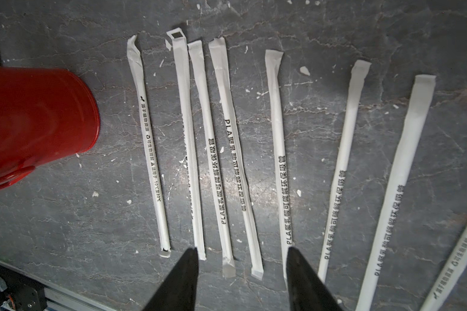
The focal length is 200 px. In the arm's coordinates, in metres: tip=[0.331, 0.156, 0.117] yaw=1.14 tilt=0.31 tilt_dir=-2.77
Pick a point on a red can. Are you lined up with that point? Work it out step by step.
Red can: pixel (32, 109)
Going straight down, the gripper lands at: (271, 170)
Offset right in the image ≈ -0.198 m
Offset up in the image ≈ 0.055 m
Image right, in the arm's axes = (cos(yaw), sin(yaw)) = (cos(1.14), sin(1.14)) = (0.418, 0.909)
Image up, in the arm's axes = (-sin(yaw), cos(yaw)) = (-0.909, 0.418)
Move = offset right × image right + offset up × image up = -0.198 × (0.418, 0.909) + 0.055 × (-0.909, 0.418) = (-0.133, -0.157) m
Target = tip + move = (0.331, 0.156) + (-0.133, -0.157) = (0.198, -0.001) m
Distance to move = √((-0.133)² + (-0.157)²) = 0.206 m
Lined up (within 0.02 m)? 0.206 ≥ 0.02, so no
